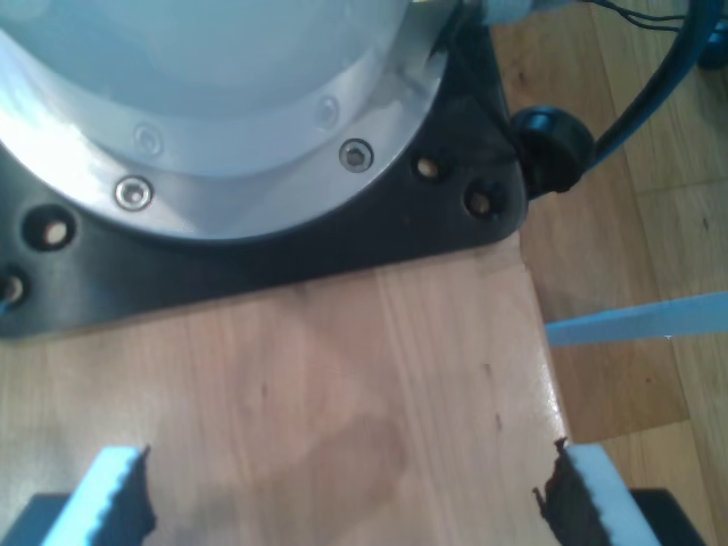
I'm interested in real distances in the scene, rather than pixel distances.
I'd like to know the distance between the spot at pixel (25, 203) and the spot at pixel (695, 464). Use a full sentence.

Measured point to point, the spot at pixel (25, 203) and the spot at pixel (695, 464) are 1.086 m apart.

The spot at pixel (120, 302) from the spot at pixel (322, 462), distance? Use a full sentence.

The spot at pixel (322, 462) lies at a distance from the spot at pixel (120, 302) of about 0.065 m.

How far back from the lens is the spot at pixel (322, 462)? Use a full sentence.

Relative to the camera, the spot at pixel (322, 462) sits at a depth of 0.180 m.

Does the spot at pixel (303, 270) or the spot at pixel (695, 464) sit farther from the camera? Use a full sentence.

Out of the spot at pixel (303, 270) and the spot at pixel (695, 464), the one further from the camera is the spot at pixel (695, 464).

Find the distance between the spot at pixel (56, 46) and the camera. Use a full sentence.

The spot at pixel (56, 46) appears at a camera distance of 0.089 m.

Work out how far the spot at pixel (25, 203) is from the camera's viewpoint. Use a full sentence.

From where the picture was taken, the spot at pixel (25, 203) is about 0.171 m away.

